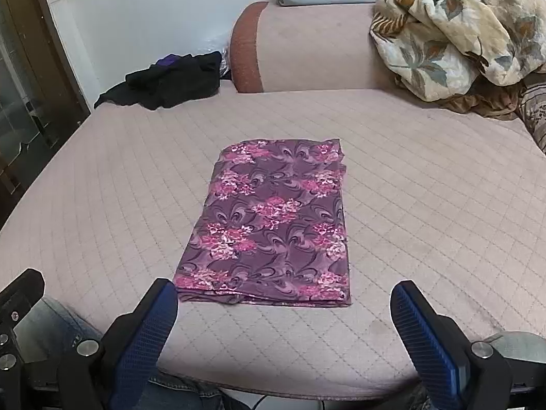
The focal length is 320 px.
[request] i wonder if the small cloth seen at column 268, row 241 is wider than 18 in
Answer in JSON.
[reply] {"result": false}
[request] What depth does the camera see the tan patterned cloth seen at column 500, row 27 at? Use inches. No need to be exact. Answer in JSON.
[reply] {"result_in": 19}
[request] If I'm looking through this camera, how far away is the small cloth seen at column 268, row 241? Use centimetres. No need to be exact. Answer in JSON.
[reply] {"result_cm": 42}
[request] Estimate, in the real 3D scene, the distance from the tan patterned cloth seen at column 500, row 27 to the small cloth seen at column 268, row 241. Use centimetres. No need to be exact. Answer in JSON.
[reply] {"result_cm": 63}
